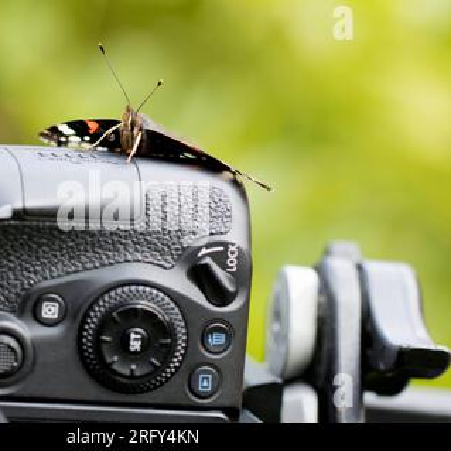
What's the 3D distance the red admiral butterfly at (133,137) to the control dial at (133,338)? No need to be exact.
about 0.07m
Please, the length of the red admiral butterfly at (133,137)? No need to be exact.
about 0.07m
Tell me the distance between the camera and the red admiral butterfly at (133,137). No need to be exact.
about 0.60m
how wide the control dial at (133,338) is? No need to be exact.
about 0.03m
